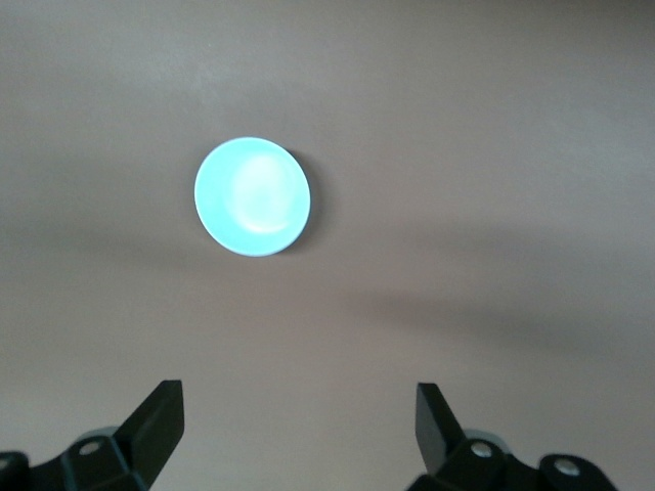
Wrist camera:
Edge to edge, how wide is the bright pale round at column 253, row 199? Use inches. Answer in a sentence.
The estimated width of the bright pale round at column 253, row 199 is 4.6 in.

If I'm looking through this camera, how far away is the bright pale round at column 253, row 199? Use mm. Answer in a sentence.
Seen from the camera, the bright pale round at column 253, row 199 lies at a depth of 440 mm.

